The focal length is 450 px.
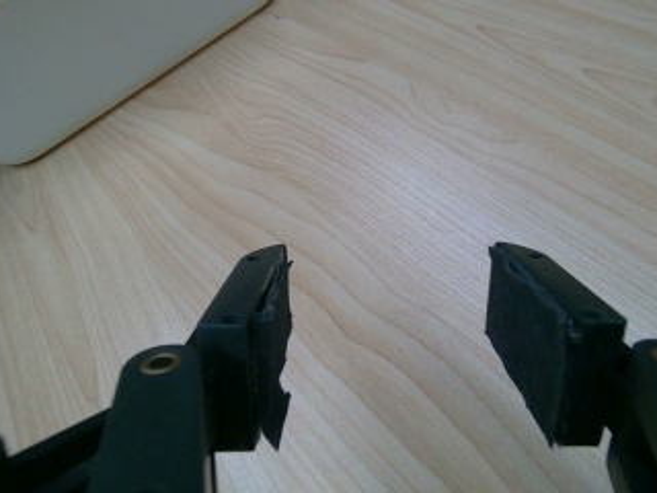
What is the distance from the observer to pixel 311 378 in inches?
7.30

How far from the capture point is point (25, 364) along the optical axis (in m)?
0.236

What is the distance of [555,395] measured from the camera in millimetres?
72

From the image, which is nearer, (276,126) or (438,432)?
(438,432)

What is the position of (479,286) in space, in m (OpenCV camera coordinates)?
(0.064, 0.017, 0.186)

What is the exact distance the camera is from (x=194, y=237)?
9.79 inches

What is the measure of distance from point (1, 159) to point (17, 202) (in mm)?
35

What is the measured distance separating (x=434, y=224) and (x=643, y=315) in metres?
0.091

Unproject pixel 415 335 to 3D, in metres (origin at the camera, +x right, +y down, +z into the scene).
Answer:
(0.036, 0.037, 0.182)

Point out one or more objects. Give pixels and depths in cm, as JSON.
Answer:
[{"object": "white bin", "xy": [42, 70], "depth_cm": 29.9}]

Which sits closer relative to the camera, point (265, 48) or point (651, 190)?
point (651, 190)

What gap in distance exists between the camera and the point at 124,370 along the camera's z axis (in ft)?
0.219

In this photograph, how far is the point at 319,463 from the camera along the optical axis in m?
0.167

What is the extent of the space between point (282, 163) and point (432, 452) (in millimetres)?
171

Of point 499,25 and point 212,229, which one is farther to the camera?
point 499,25

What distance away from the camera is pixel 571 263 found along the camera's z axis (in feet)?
0.587

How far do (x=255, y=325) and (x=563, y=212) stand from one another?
0.551ft

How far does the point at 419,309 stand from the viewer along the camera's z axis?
0.188 meters
